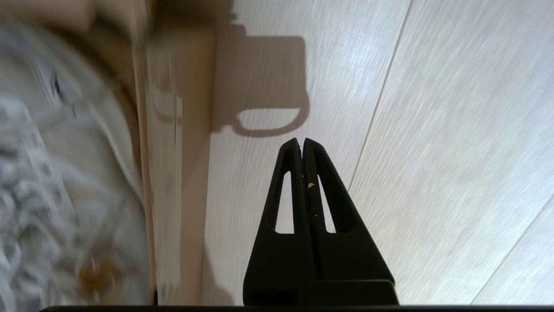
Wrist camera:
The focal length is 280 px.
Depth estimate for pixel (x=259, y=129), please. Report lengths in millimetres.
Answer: 254 millimetres
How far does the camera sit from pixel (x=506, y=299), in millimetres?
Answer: 335 millimetres
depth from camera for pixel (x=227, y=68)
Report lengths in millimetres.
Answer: 228 millimetres
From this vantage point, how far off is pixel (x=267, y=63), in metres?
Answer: 0.227 metres
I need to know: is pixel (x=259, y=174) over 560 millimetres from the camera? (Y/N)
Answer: N
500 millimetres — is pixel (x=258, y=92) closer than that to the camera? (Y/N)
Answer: Y
